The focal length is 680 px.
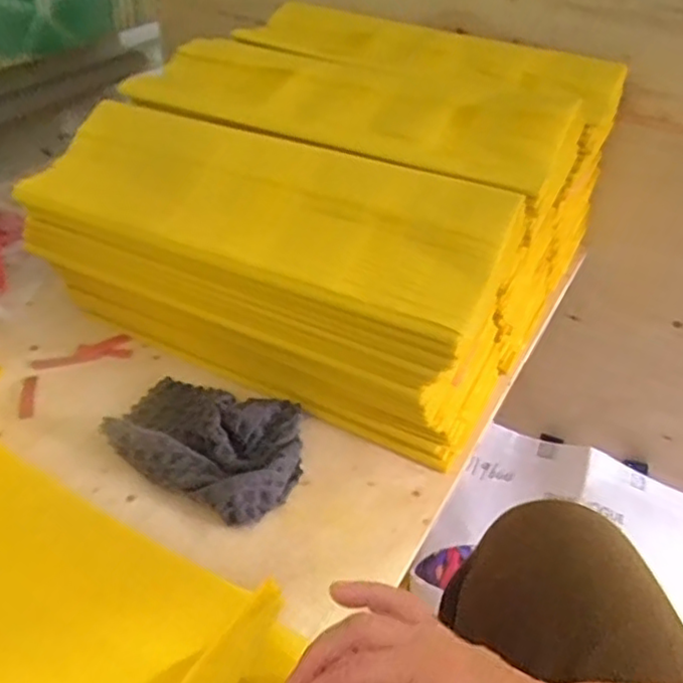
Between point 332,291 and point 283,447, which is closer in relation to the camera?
point 332,291

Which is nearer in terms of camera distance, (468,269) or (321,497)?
(468,269)

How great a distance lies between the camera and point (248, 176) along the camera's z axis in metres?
0.500

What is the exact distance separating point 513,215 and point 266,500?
25.8 cm

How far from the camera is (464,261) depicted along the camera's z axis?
43.9 centimetres

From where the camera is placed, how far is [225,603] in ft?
1.249

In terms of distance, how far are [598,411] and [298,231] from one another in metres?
0.600

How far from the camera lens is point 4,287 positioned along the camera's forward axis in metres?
0.623

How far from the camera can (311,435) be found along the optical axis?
1.736 feet

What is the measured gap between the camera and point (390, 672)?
0.289 meters

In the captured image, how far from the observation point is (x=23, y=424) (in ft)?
1.710

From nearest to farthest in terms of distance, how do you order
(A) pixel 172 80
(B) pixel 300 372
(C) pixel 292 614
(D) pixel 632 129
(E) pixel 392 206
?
(C) pixel 292 614, (E) pixel 392 206, (B) pixel 300 372, (A) pixel 172 80, (D) pixel 632 129

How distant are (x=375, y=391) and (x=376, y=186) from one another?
14.4 centimetres

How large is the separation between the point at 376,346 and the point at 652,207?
1.532 feet

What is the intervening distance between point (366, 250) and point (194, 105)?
24.5 centimetres

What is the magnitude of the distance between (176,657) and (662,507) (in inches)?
27.76

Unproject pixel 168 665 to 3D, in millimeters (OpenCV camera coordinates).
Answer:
(-92, 172, 359)

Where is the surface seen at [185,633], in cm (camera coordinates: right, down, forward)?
(-8.5, 16.0, 37.1)

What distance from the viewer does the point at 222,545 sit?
455 mm

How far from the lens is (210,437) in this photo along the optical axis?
0.497 metres

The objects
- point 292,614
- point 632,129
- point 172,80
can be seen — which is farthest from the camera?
point 632,129

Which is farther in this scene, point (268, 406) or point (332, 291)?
point (268, 406)

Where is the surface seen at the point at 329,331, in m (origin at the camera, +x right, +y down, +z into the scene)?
(-0.008, -0.007, 0.458)
